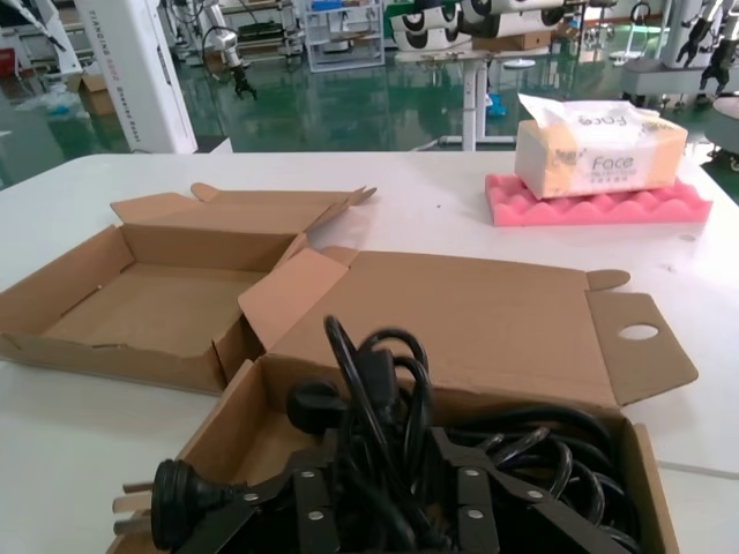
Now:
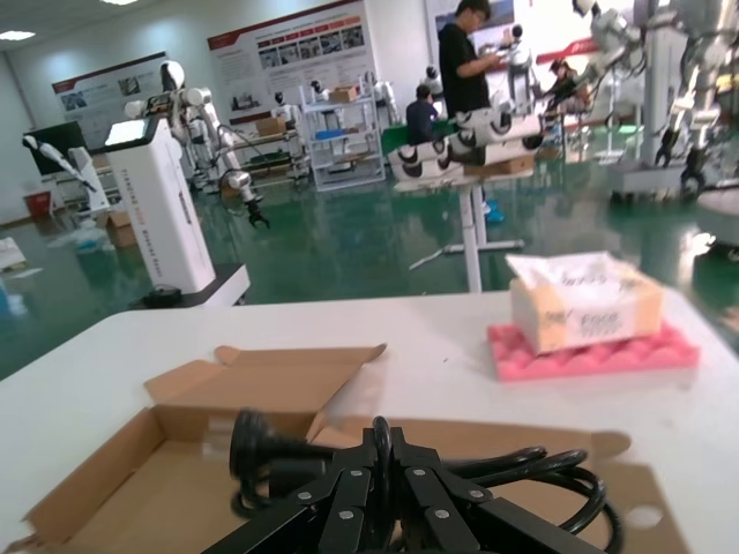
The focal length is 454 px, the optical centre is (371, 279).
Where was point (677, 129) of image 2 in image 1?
[710, 19]
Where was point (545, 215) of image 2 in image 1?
hidden
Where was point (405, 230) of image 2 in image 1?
[401, 123]
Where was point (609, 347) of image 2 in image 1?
[616, 197]
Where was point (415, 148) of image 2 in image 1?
[422, 14]
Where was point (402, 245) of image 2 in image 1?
[396, 134]
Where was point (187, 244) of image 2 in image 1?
[167, 107]
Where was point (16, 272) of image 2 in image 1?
out of view
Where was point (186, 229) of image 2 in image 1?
[165, 89]
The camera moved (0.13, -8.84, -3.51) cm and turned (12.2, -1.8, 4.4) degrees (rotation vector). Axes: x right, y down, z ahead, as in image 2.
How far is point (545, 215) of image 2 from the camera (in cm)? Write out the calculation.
Match in image 1: hidden, so can't triangulate
Depth by eye ≈ 313.6 cm
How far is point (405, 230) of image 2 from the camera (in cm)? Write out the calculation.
Match in image 1: (401, 123)
Lens distortion: small
With the camera's turn undone = (401, 123) rotated by (-12.2, 1.8, -4.4) degrees = (406, 223)
Shift in y = 223 - 230 = -7 px, too small to triangulate
Depth by eye ≈ 369.6 cm
